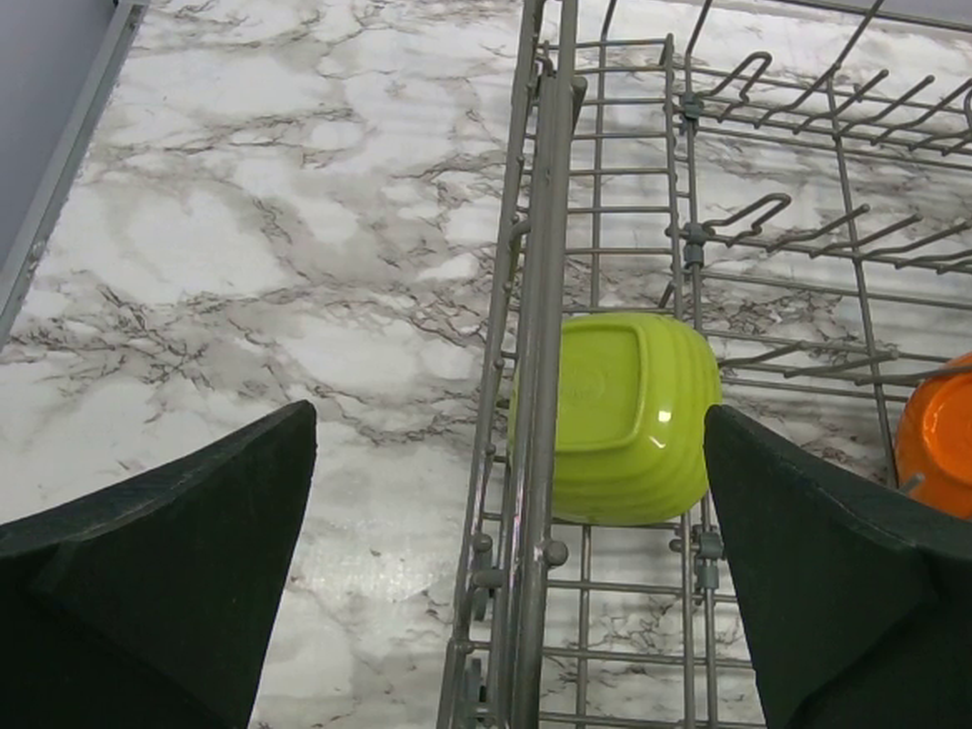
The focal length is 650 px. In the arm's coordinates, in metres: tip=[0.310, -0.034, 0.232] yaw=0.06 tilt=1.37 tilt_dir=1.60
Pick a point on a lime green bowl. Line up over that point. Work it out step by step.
Lime green bowl: at (638, 371)
Spot straight below the gripper: (477, 571)
Error right in the image ≈ 0.061 m
Error up in the image ≈ 0.062 m
Image right, in the arm's axes = (cos(yaw), sin(yaw)) = (cos(0.06), sin(0.06)) = (0.998, 0.060)
Image up, in the arm's axes = (-sin(yaw), cos(yaw)) = (-0.060, 0.998)
Move = error right * image right + error up * image up = 0.061 * (0.998, 0.060) + 0.062 * (-0.060, 0.998) = (0.057, 0.066) m
New position = tip + move = (0.310, -0.034) + (0.057, 0.066) = (0.367, 0.032) m
Distance to move = sqrt(0.057^2 + 0.066^2) = 0.087 m
Lined up before moving (within 0.02 m)? 0.087 >= 0.02, so no
